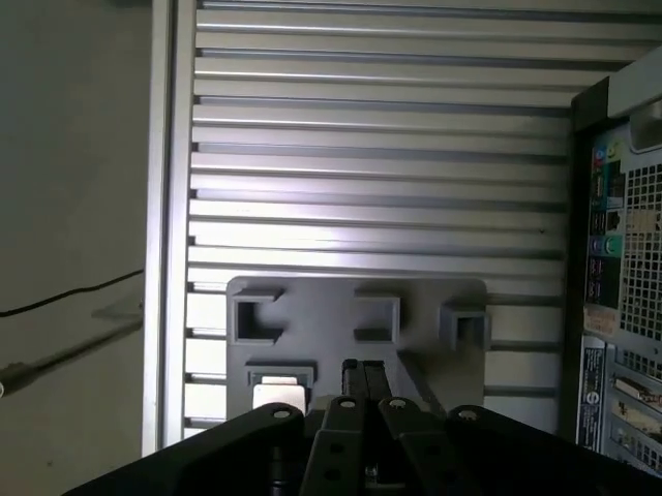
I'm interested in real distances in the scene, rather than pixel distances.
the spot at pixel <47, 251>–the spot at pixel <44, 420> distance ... 50.3 cm
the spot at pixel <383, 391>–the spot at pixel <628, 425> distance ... 27.2 cm
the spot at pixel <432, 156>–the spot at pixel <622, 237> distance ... 15.0 cm
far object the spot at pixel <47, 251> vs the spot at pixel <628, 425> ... The spot at pixel <47, 251>
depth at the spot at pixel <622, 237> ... 28.6 cm
